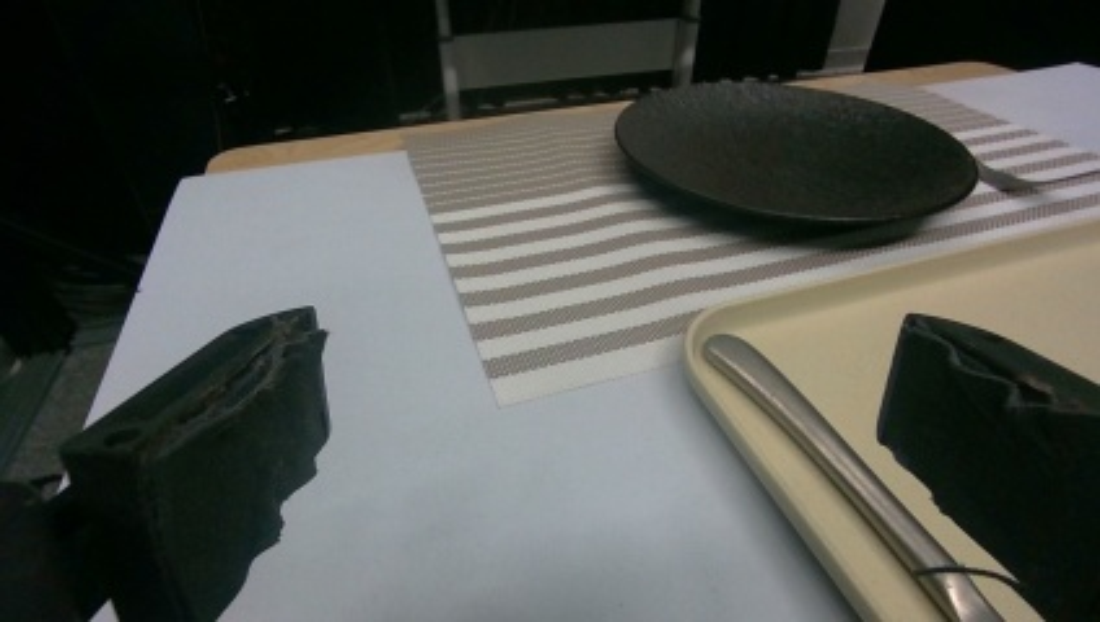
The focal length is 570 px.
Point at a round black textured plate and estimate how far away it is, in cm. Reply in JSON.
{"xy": [784, 151], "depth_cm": 36.5}
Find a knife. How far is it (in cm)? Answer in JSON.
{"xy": [730, 356], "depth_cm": 21.5}
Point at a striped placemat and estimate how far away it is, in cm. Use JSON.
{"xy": [590, 263], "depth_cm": 27.9}
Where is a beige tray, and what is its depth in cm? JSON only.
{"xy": [1018, 288], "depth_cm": 25.8}
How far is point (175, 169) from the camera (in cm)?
119.9
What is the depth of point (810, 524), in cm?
15.6
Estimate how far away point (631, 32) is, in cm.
174.3
